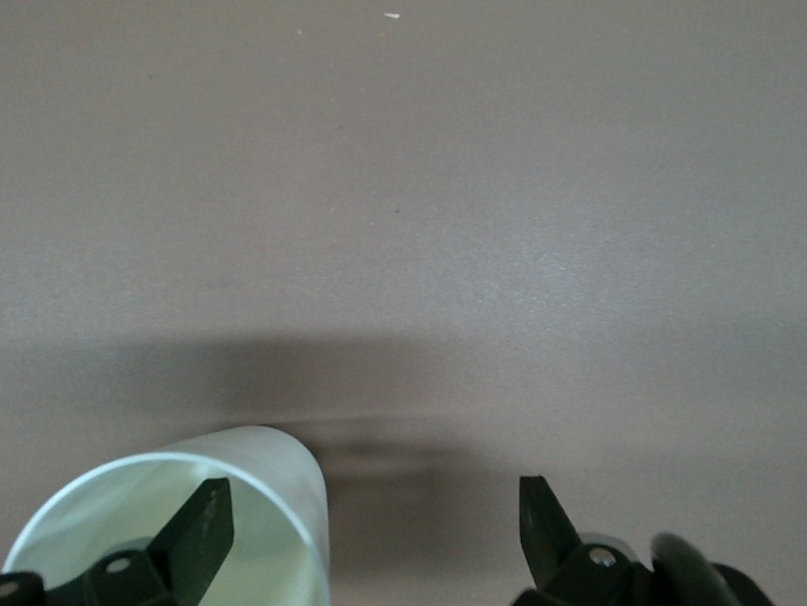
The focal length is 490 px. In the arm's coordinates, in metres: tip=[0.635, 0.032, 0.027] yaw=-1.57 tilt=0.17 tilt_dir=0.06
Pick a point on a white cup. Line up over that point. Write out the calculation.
White cup: at (114, 508)
Where the gripper would land: (379, 459)
Error right in the picture ~ -0.075 m
Error up in the picture ~ 0.000 m
Picture right, in the arm's axes = (cos(yaw), sin(yaw)) = (cos(-1.57), sin(-1.57)) = (0.001, -1.000)
Picture up, in the arm's axes = (-sin(yaw), cos(yaw)) = (1.000, 0.001)
Move = error right * picture right + error up * picture up = -0.075 * (0.001, -1.000) + 0.000 * (1.000, 0.001) = (0.000, 0.075) m
Target = tip + move = (0.635, 0.032) + (0.000, 0.075) = (0.635, 0.107) m
Distance to move = sqrt(0.000**2 + 0.075**2) = 0.075 m
Lined up to begin with (within 0.02 m)? 0.075 >= 0.02, so no
